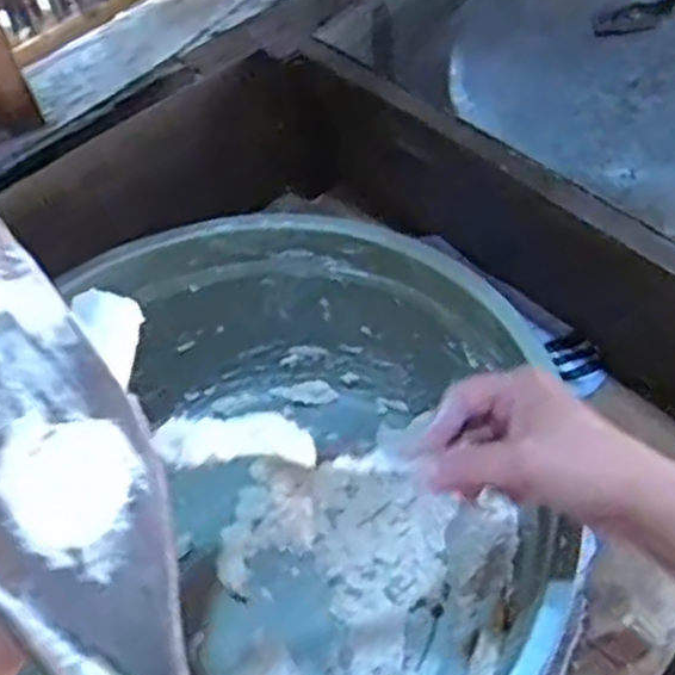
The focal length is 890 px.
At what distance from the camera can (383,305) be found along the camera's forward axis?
687 mm

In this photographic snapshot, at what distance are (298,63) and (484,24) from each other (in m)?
0.232

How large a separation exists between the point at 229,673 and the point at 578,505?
325 mm

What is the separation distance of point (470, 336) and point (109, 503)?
0.371 meters

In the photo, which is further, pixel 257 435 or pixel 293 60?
pixel 293 60

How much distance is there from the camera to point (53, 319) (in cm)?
31.3

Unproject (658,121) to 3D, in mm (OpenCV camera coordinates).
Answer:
(305, -204, 799)

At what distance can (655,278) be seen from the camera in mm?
597

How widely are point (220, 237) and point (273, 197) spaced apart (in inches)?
8.33

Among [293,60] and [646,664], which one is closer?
[646,664]

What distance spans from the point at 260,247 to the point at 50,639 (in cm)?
44.1

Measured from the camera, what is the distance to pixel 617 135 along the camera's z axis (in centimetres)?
80.5

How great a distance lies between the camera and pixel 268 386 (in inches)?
30.83

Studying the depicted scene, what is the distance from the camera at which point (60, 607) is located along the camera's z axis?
29.3 centimetres

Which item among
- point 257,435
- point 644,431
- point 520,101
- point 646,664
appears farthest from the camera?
point 520,101

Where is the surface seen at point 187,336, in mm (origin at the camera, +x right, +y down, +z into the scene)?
(-117, -3, 740)

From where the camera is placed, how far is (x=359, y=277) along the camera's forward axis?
0.678 meters

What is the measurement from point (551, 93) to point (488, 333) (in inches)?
13.26

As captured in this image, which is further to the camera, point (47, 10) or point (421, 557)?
point (47, 10)

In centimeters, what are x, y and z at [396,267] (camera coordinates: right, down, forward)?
(4.4, -5.1, 65.2)

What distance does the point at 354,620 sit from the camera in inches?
26.15

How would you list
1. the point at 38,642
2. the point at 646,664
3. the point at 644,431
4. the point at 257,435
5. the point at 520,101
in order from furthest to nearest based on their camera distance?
the point at 520,101 → the point at 644,431 → the point at 646,664 → the point at 257,435 → the point at 38,642

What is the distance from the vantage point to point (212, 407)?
785 mm
